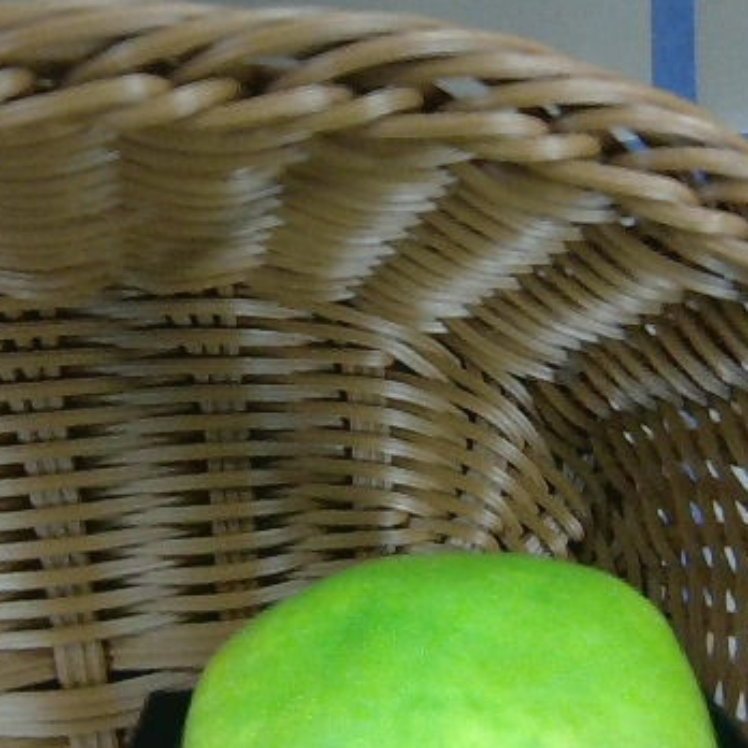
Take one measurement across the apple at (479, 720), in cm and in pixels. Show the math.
Actual size ≈ 6.9 cm
Edges: (188, 720), (710, 720)
Apparent size = 710 - 188 = 522 px
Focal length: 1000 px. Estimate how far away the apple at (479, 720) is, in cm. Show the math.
Depth = focal length · actual size / apparent size = 1000 · 6.9 / 522 = 13.2 cm
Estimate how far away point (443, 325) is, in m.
0.189
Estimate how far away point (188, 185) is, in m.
0.138
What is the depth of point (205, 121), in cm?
12.0
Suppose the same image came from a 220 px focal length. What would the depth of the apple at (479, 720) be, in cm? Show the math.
Depth = focal length · actual size / apparent size = 220 · 6.9 / 522 = 2.9 cm
